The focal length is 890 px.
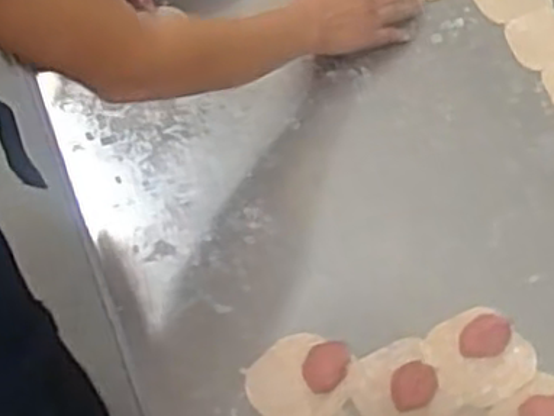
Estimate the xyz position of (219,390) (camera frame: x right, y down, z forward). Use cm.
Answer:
(-4.5, 14.6, 74.0)

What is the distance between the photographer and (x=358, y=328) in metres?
0.754

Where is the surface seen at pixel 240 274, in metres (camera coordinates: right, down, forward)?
(-0.031, 0.057, 0.790)

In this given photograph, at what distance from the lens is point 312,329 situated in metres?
0.757

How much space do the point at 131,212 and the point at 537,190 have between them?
377mm

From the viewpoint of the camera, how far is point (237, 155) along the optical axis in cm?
86.9

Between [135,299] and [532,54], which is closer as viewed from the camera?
[135,299]

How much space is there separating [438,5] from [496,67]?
0.366ft

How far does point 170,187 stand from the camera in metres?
0.851

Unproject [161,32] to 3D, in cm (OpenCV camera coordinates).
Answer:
(-8.6, -13.2, 67.0)

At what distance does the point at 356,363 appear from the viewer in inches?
28.78

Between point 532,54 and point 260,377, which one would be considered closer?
point 260,377

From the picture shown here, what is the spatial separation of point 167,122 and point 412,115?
24.6cm

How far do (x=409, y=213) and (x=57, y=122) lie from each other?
374mm

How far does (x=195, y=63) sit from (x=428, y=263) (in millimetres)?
266

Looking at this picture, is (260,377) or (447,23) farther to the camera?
(447,23)

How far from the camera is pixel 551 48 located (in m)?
0.911

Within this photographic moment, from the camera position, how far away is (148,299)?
78.8 centimetres

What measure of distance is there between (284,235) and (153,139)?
17.9 cm

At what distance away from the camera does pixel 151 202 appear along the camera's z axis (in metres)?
0.847

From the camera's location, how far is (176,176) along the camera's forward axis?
2.812 feet
